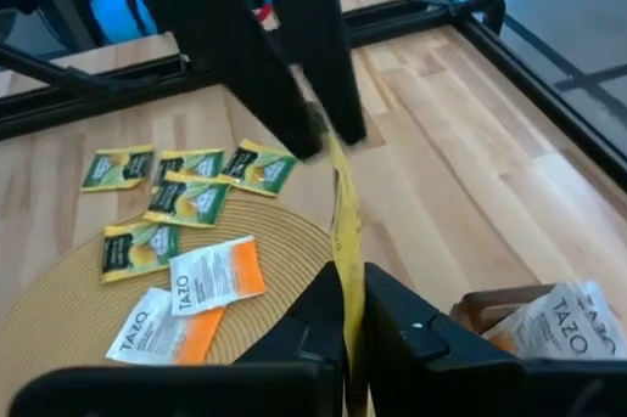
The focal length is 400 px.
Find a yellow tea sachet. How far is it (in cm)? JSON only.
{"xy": [118, 170], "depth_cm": 45.9}
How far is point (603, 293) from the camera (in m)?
0.32
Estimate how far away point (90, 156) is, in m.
0.48
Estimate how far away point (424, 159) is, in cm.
42.6
